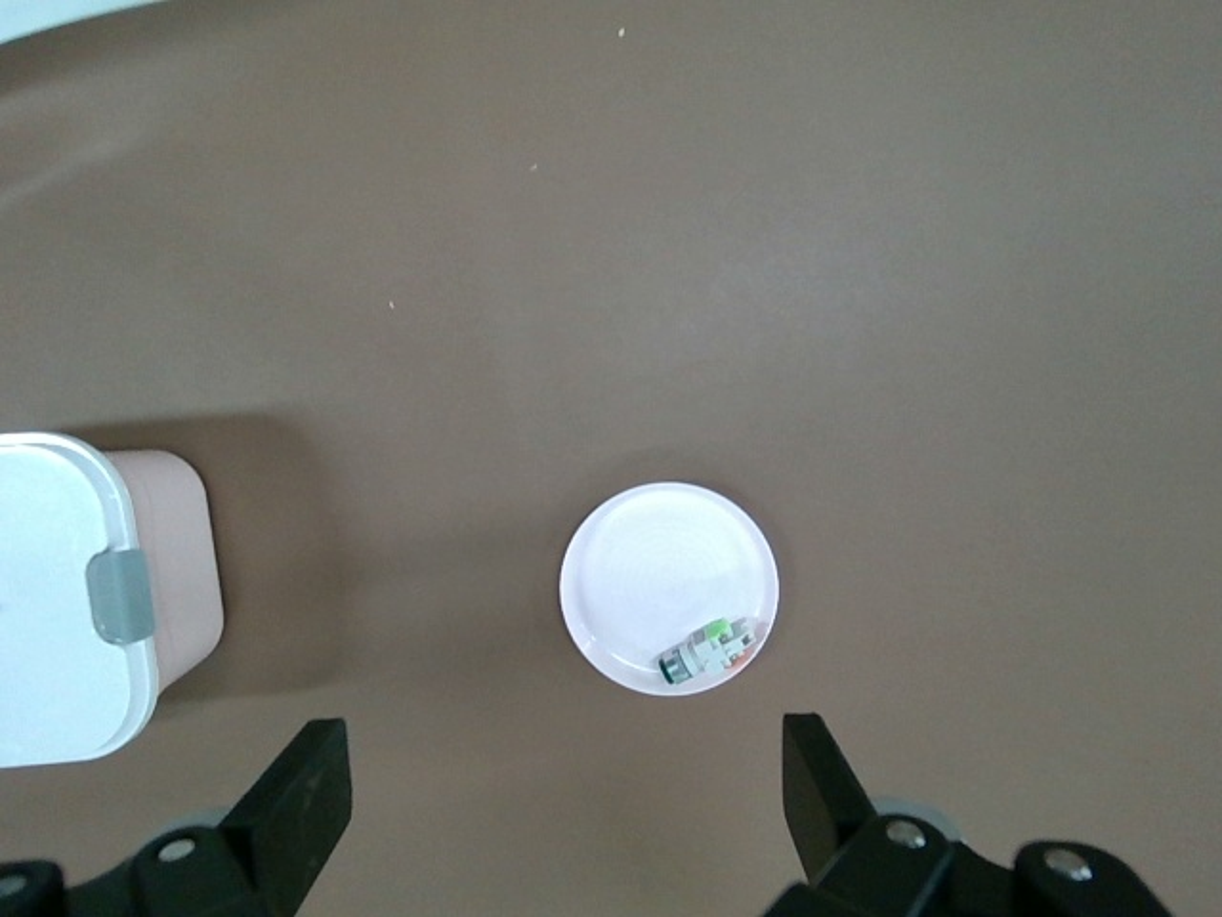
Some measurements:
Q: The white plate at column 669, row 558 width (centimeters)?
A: 18.5
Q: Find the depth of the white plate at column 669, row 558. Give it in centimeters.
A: 63.4
